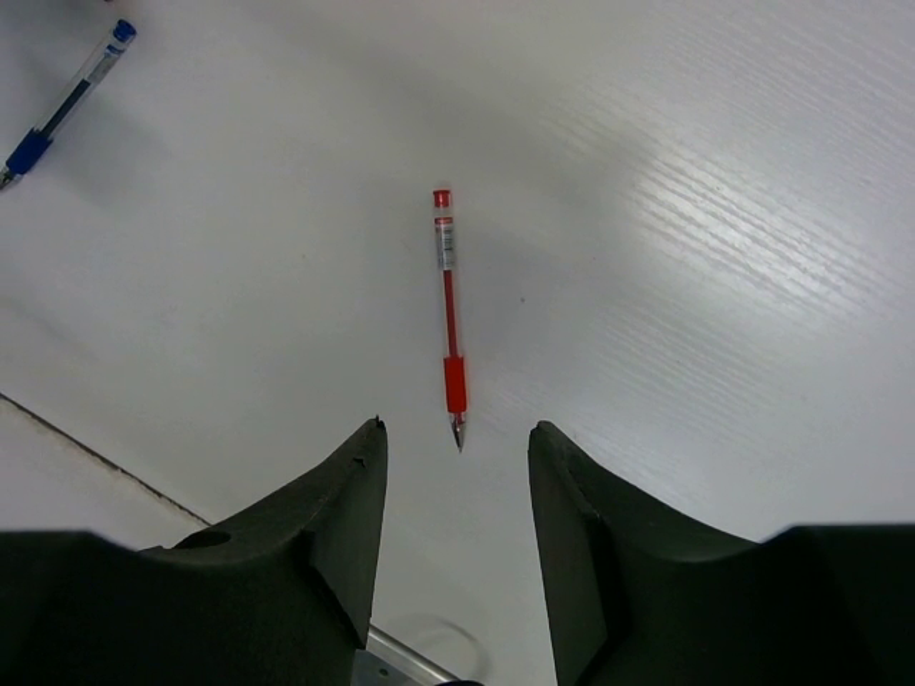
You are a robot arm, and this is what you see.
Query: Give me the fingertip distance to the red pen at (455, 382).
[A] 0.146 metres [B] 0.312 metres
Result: A
